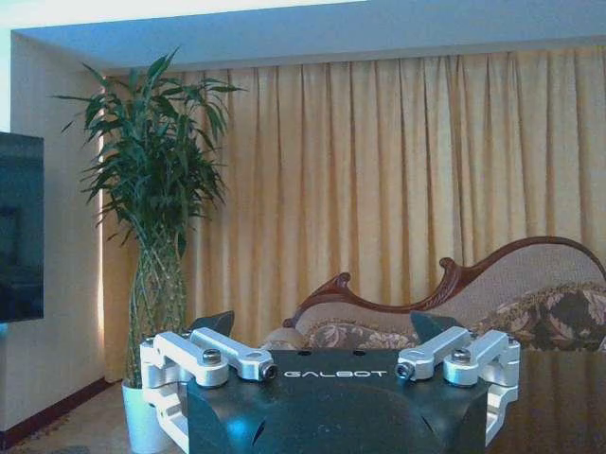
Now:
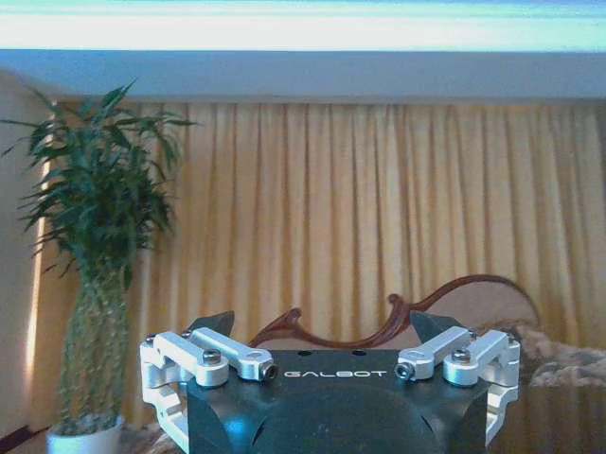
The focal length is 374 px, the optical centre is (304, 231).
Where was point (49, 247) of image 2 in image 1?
[110, 217]
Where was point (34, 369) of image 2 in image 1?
[105, 328]
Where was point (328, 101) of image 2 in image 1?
[370, 57]
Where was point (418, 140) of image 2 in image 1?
[472, 93]
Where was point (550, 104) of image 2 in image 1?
out of view
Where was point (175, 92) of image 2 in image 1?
[217, 57]
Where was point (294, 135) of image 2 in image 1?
[339, 96]
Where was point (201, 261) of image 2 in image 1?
[249, 227]
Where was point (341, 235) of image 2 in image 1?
[389, 198]
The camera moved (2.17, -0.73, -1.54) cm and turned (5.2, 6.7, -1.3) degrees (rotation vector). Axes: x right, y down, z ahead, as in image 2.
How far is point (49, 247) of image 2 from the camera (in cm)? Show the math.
In image 1: (110, 217)
Lens distortion: small
Without the rotation = (110, 217) rotated by (-5.2, -6.7, 1.3) degrees = (51, 246)
Shift in x = 51 - 49 = 2 px, too small to triangulate
Depth by eye ≈ 253.0 cm
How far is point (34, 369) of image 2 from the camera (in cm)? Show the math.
In image 1: (105, 328)
Lens distortion: small
Without the rotation = (105, 328) rotated by (-5.2, -6.7, 1.3) degrees = (35, 369)
Shift in x = 35 - 34 = 1 px, too small to triangulate
Depth by eye ≈ 249.0 cm
